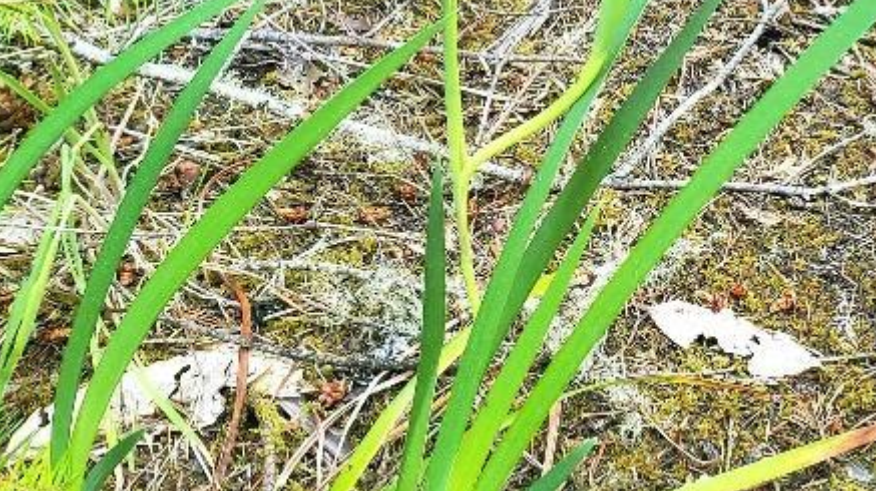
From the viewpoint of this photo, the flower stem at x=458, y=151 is 408 mm away.
